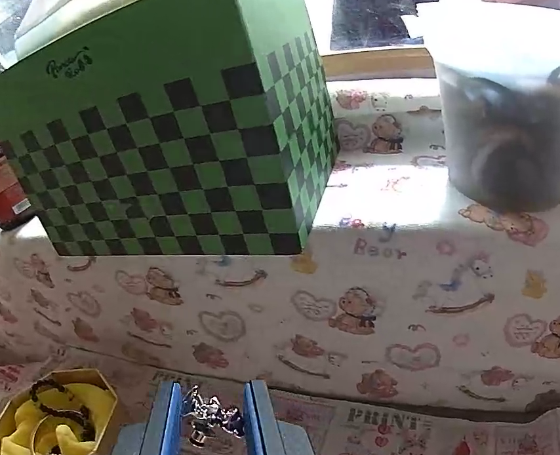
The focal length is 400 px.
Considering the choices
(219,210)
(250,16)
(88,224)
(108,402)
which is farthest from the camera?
(108,402)

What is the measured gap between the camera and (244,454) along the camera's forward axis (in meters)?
0.25

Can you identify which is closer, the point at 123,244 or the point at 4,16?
the point at 123,244

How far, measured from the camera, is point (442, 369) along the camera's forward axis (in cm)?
23.5

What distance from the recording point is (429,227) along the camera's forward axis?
0.642 feet

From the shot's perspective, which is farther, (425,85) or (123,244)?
(425,85)

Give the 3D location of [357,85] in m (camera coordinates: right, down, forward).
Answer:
(0.060, -0.106, 0.285)

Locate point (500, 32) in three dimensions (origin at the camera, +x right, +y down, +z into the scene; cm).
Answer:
(10.4, -9.2, 15.1)

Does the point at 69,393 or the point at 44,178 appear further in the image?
the point at 69,393

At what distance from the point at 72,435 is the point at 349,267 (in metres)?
0.21

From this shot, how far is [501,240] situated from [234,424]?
0.506ft

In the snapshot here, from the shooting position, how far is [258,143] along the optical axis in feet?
0.55

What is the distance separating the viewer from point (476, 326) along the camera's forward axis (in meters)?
0.21

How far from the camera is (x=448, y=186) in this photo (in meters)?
0.22

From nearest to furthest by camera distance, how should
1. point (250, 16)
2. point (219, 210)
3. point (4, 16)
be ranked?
point (250, 16) → point (219, 210) → point (4, 16)

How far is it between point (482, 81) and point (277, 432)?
176 millimetres

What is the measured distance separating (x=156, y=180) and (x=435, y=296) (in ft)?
0.53

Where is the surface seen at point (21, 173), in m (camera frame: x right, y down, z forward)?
(-0.159, -0.040, 0.214)

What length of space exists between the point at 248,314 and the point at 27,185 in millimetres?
169

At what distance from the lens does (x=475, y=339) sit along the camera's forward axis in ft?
0.71

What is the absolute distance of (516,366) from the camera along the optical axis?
21.5cm

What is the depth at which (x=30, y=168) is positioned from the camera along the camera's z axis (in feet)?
0.69

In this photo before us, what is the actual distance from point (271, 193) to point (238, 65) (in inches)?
2.31
